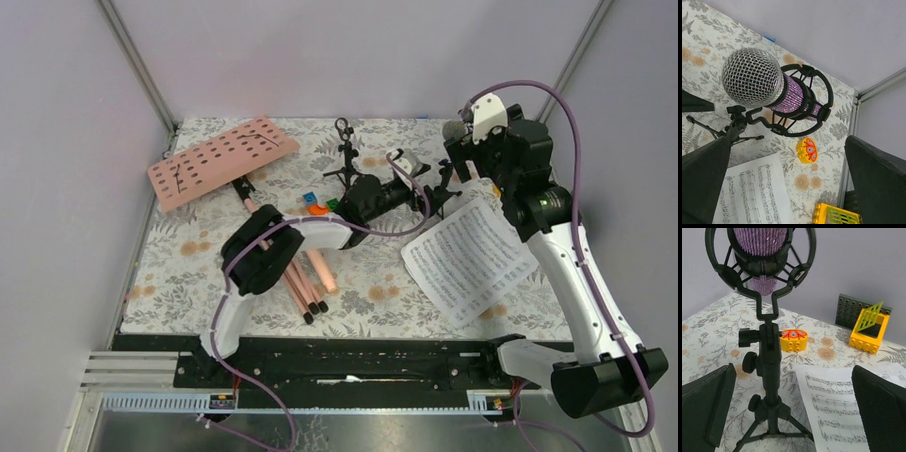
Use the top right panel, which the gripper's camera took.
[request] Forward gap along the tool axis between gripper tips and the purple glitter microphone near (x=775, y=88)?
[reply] about 1.7 inches
